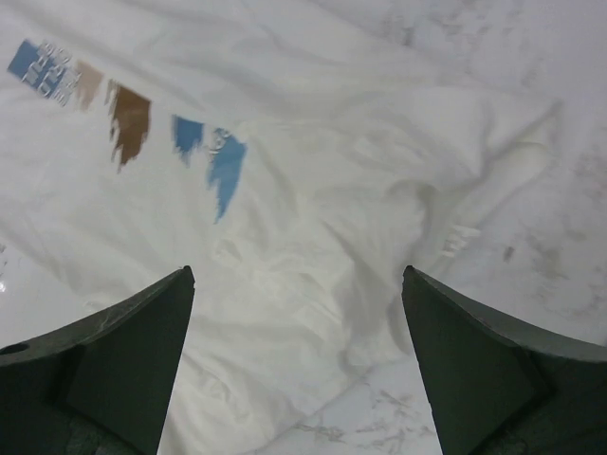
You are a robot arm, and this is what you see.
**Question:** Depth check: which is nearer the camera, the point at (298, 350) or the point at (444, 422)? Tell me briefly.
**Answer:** The point at (444, 422), I think.

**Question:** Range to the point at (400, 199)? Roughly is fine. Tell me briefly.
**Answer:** 10 inches, roughly.

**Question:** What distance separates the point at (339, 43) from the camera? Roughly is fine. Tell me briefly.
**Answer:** Looks like 11 inches.

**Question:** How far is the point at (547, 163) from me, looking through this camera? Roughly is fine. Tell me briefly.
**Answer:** It's roughly 11 inches from the lens.

